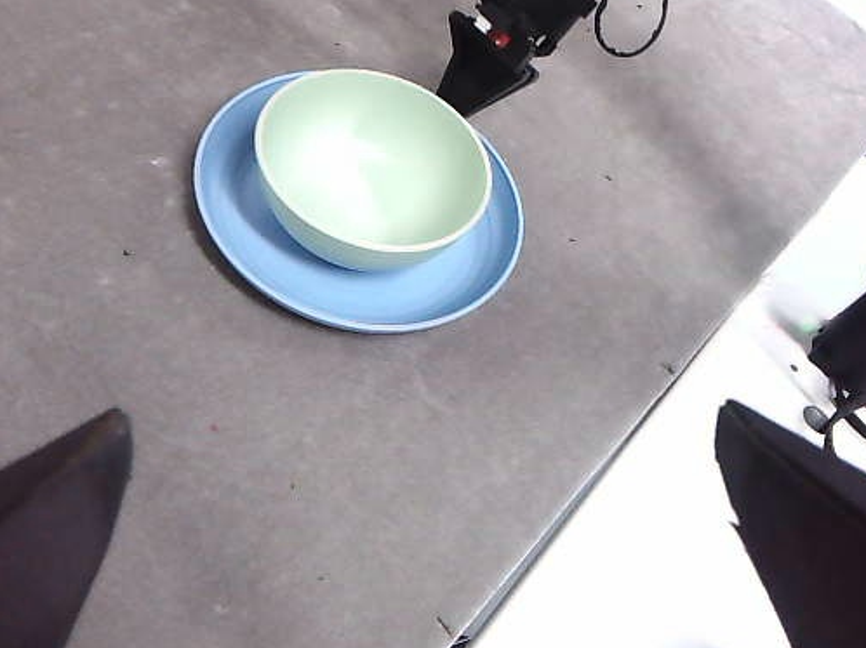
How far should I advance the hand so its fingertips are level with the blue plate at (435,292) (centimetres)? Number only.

31.7

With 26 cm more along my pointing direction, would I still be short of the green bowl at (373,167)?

Yes

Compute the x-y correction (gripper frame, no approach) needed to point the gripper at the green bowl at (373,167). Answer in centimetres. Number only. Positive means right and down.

[-3.6, 6.7]

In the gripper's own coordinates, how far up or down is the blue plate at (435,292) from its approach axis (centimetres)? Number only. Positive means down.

12.2

